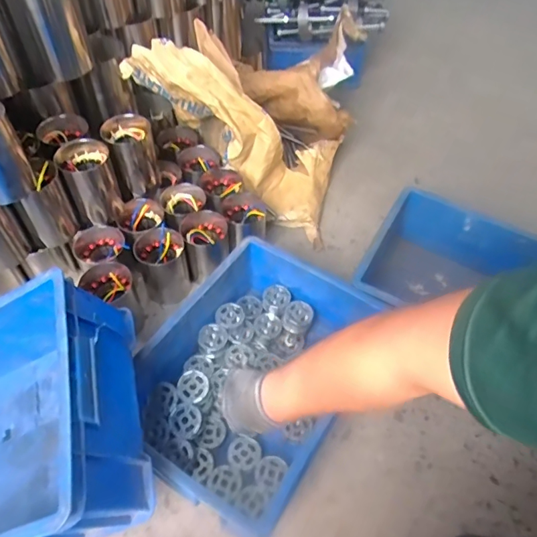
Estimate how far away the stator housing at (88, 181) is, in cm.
85.4
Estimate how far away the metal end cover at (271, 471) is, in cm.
69.3
